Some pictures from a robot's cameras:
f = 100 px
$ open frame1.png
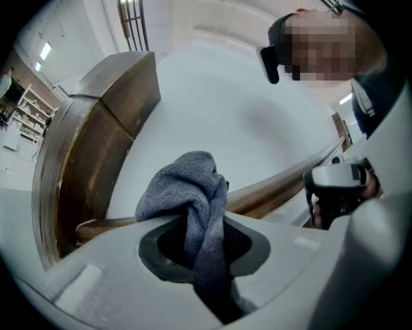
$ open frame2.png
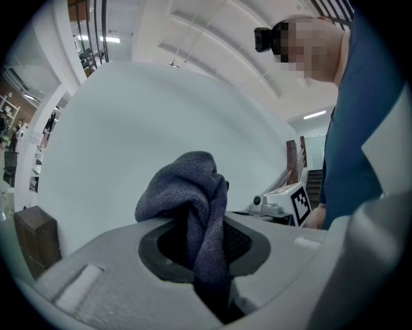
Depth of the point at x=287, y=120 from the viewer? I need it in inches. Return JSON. {"result_in": 129.0}
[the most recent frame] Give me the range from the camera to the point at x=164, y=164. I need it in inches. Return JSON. {"result_in": 15.3}
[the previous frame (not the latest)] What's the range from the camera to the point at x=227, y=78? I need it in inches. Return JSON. {"result_in": 13.1}
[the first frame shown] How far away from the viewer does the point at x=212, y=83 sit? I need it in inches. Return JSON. {"result_in": 12.1}
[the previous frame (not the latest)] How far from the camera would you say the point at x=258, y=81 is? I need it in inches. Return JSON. {"result_in": 14.6}
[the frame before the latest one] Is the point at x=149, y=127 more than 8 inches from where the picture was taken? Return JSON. {"result": true}
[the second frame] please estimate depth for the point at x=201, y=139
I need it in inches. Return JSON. {"result_in": 19.4}
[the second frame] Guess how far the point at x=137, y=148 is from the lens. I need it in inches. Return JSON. {"result_in": 13.2}
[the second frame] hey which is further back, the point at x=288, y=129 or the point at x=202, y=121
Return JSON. {"result": "point at x=288, y=129"}
